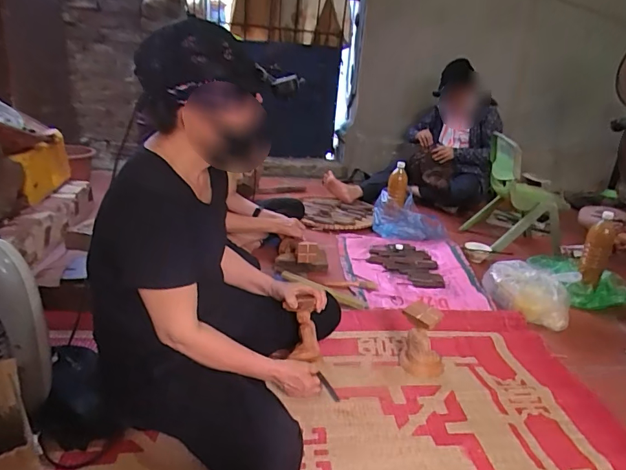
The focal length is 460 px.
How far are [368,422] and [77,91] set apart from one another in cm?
227.7

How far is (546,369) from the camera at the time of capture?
4.022 ft

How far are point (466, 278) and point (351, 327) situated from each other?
23.49 inches

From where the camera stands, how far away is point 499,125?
8.255 ft

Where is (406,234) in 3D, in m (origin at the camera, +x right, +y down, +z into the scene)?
(0.410, -0.004, 1.998)

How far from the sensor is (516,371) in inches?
47.81

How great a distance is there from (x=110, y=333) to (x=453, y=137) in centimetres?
221.2

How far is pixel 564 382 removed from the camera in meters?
1.181

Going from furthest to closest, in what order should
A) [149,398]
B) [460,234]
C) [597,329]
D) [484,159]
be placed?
[484,159] > [460,234] > [597,329] > [149,398]

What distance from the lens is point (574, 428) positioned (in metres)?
1.031

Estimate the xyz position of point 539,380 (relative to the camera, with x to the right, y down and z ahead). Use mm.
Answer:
(589, 378, 1187)

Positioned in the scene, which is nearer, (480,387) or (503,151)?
(480,387)

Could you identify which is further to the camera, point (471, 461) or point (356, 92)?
point (356, 92)

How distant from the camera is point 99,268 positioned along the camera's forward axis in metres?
0.872

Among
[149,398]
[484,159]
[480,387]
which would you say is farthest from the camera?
[484,159]

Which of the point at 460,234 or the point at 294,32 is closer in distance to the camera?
the point at 460,234

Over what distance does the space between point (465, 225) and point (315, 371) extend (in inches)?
59.00

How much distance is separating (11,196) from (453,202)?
6.598ft

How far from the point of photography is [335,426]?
97.9 centimetres

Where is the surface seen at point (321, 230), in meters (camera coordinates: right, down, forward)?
(0.037, -0.019, 2.037)

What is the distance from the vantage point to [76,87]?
7.897 ft

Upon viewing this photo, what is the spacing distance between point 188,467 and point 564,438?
801mm

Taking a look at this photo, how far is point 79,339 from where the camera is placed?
1176 millimetres
